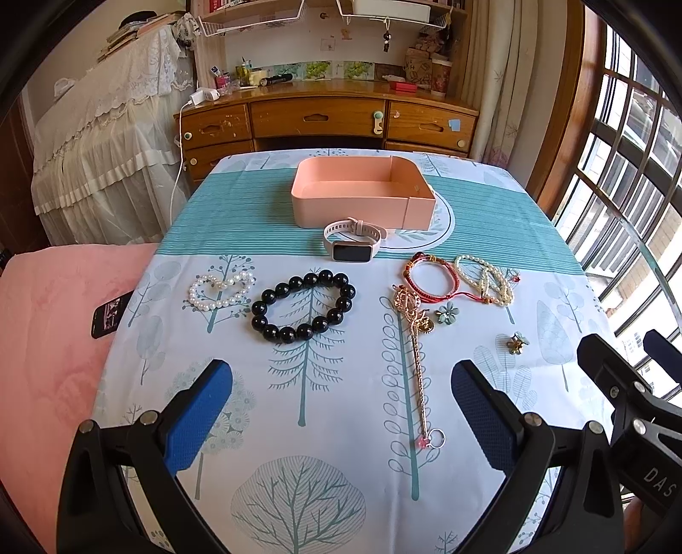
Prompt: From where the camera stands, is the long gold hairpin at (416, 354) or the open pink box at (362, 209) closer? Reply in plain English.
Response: The long gold hairpin.

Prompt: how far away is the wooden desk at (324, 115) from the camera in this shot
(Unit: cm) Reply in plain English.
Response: Roughly 78.3 centimetres.

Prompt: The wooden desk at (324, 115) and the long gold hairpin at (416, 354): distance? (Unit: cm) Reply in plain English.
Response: Best guess: 88.5 centimetres.

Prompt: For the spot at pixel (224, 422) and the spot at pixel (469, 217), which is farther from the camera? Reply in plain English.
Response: The spot at pixel (469, 217) is further away.

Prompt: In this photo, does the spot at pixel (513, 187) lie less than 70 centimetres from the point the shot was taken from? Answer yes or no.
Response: yes

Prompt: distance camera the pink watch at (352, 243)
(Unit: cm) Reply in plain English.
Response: Estimated at 27.7 centimetres.

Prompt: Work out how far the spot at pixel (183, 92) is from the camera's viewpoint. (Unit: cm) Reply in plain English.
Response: About 79.0 centimetres from the camera.

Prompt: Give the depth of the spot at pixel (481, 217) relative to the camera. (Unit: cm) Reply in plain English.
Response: Around 35.8 centimetres.

